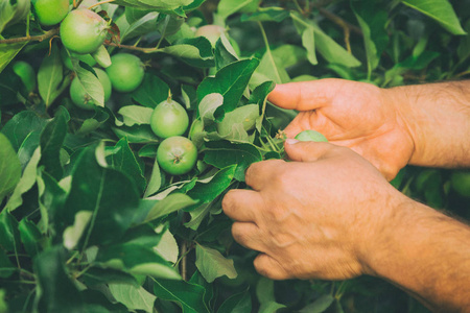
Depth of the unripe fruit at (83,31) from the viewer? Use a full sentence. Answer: The depth of the unripe fruit at (83,31) is 378 mm.
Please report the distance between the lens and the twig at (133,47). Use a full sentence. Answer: By my estimate, the twig at (133,47) is 463 mm from the camera.
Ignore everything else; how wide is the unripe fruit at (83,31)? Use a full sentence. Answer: To grasp the unripe fruit at (83,31), the gripper must open about 37 mm.
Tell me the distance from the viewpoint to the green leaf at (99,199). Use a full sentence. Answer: Relative to the camera, the green leaf at (99,199) sits at a depth of 320 mm.
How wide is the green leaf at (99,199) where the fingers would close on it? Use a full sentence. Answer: The green leaf at (99,199) measures 53 mm across.
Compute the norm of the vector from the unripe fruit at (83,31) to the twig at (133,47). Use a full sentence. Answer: In the real scene, the unripe fruit at (83,31) and the twig at (133,47) are separated by 87 mm, point to point.
